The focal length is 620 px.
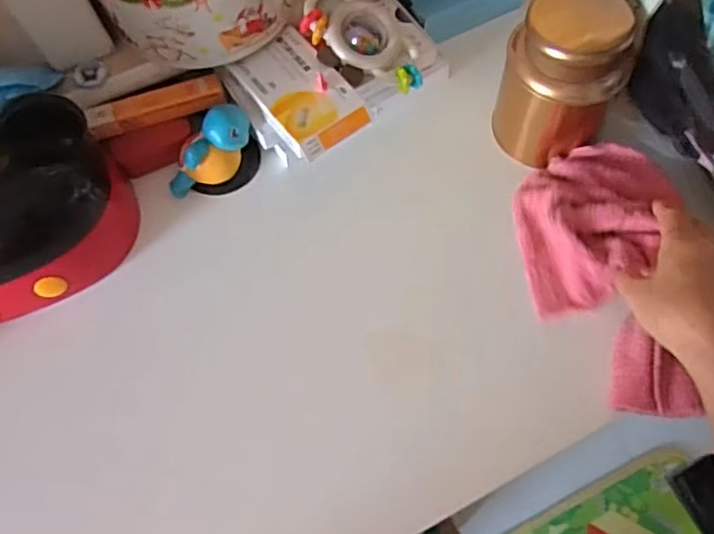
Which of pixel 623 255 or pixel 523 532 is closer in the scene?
pixel 623 255

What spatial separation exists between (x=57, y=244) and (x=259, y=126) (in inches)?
7.60

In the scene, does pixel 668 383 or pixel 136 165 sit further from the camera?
pixel 136 165

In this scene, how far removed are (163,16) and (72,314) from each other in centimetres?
25.2

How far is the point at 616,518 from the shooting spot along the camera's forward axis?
1189 millimetres

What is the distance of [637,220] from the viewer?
0.497 m

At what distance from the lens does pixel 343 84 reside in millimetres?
534

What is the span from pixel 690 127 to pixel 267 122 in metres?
0.352

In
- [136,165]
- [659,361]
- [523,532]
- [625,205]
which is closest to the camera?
[659,361]

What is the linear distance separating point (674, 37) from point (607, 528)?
1.032 meters

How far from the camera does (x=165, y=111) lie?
553 mm

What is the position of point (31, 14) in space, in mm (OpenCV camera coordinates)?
(-252, -198, 494)

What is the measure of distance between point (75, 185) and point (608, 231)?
17.26 inches

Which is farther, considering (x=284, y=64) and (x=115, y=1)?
(x=284, y=64)

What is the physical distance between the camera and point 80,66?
1.764 feet

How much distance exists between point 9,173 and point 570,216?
0.446m

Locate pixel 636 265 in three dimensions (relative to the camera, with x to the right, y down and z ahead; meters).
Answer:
(0.223, -0.002, 0.483)

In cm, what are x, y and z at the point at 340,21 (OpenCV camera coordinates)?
(-1.3, -21.6, 54.0)

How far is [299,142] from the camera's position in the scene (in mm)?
511

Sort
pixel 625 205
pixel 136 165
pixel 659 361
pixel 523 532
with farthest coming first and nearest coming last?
pixel 523 532 → pixel 136 165 → pixel 625 205 → pixel 659 361

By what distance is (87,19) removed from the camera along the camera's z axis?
515mm

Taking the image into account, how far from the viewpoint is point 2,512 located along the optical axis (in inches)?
18.67

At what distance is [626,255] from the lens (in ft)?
1.608
